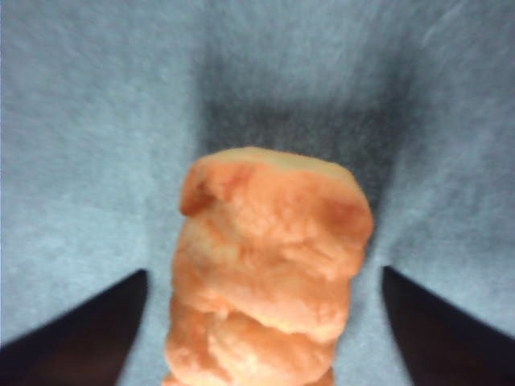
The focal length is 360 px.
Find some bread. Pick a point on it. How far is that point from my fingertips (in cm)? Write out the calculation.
Where the fingertips would meet: pixel (266, 278), depth ≈ 12.3 cm
Bread: pixel (269, 281), depth ≈ 8.7 cm
Forward = object depth − fingertip depth = 8.7 − 12.3 = -3.6 cm
Right of the fingertips ≈ 0.0 cm
Down from the fingertips ≈ -0.8 cm
Straight-line distance = √(forward² + right² + down²) = √((-3.6)² + 0.0² + (-0.8)²) = 3.7 cm
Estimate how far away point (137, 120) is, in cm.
13.4
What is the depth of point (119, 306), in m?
0.101
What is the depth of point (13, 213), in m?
0.158
